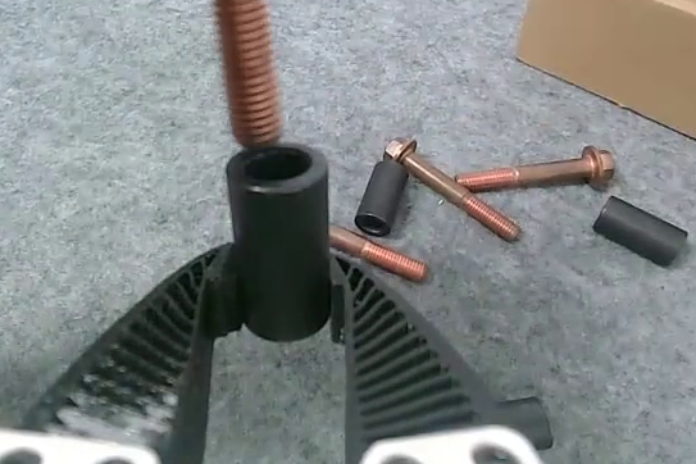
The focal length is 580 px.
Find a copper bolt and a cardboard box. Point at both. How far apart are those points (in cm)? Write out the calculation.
Copper bolt: pixel (439, 181), depth ~ 28.3 cm
Cardboard box: pixel (618, 23), depth ~ 29.3 cm
Difference in the image plane ~ 12.2 cm
Depth difference = 29.3 - 28.3 = 1.0 cm
Straight-line distance = sqrt(difference in the image plane**2 + depth difference**2) = sqrt(12.2**2 + 1.0**2) = 12.2 cm
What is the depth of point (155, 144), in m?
0.318
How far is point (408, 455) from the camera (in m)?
0.074
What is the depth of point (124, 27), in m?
0.385
